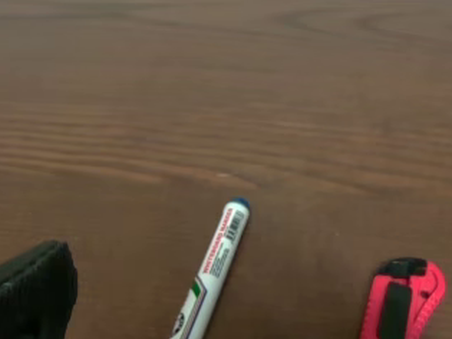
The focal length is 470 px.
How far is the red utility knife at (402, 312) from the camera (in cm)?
23.5
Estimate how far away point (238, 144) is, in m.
0.349
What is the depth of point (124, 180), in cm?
31.9
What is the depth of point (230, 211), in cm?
27.7
